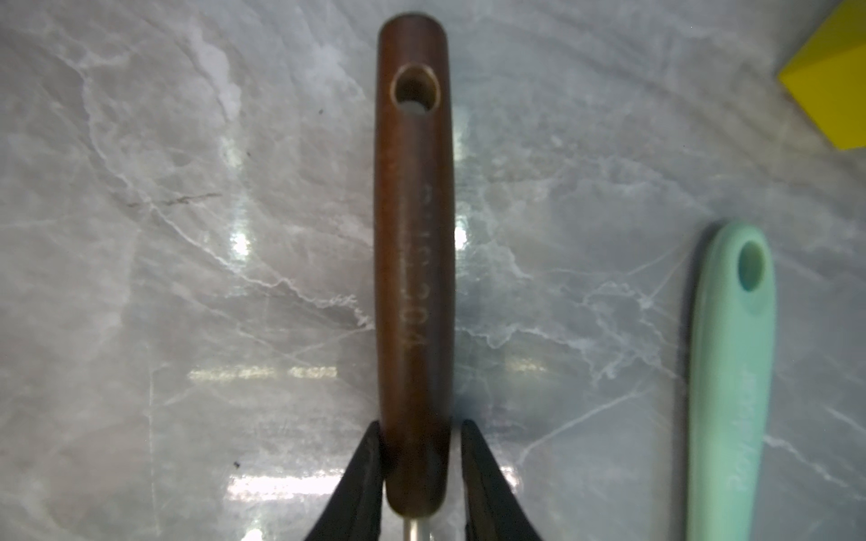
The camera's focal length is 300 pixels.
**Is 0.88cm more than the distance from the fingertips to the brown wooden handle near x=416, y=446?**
No

